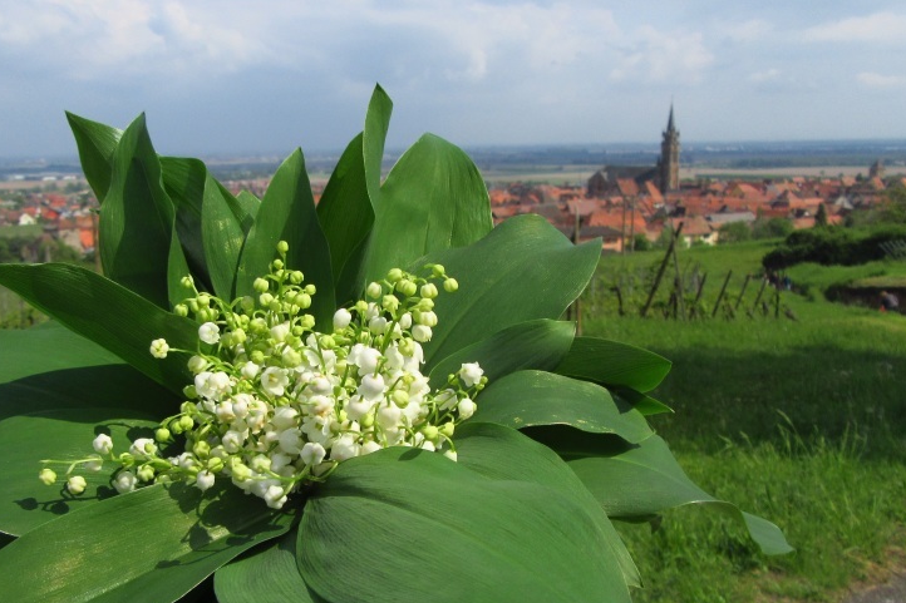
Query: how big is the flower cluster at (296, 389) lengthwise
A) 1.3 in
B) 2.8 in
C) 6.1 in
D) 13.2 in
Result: C
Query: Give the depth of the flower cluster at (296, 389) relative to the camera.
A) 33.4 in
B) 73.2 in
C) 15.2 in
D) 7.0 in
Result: C
